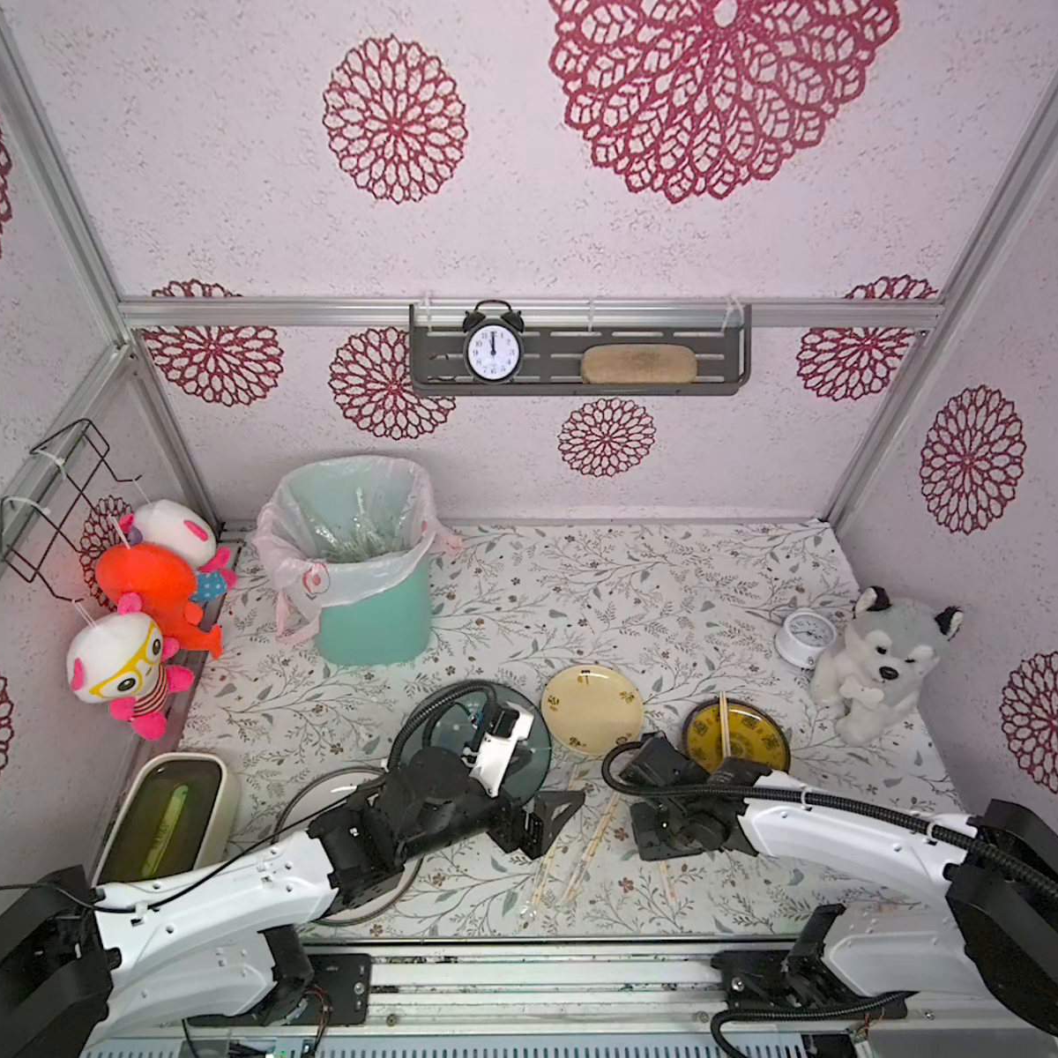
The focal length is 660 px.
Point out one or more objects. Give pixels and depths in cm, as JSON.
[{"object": "white pink plush doll", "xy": [216, 575], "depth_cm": 106.4}, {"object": "green trash bin with bag", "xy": [345, 553], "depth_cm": 101.5}, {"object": "red orange plush toy", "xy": [141, 569], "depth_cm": 90.8}, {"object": "white plush doll yellow glasses", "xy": [121, 660], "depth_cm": 80.5}]
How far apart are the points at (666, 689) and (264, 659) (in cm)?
63.8
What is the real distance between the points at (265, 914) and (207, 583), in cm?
65.5
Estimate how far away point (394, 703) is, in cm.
99.9
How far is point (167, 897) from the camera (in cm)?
47.6
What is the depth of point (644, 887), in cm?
83.3
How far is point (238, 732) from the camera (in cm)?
96.7
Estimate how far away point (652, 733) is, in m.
0.711
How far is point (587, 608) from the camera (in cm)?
111.9
